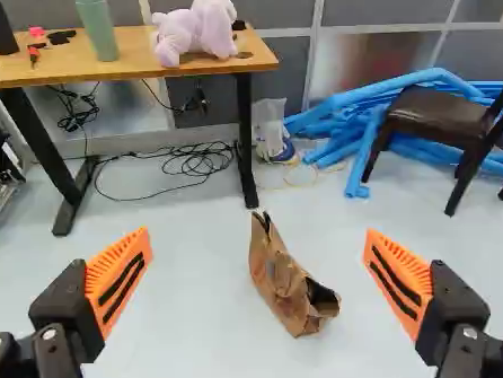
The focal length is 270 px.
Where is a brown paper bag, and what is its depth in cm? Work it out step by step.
Pixel: (290, 282)
Opposite edges: (250, 241), (323, 325)
Size in the image = √((323 − 250)² + (325 − 241)²) = 111 px
Actual size ≈ 36.1 cm
Distance = focal length × actual size ÷ size in the image = 270 × 36.1 ÷ 111 = 87.8 cm
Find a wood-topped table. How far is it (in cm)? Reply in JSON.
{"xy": [129, 63], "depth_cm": 87.7}
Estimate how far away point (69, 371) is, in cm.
9.2
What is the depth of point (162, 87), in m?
1.528
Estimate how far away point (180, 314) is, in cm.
97.0
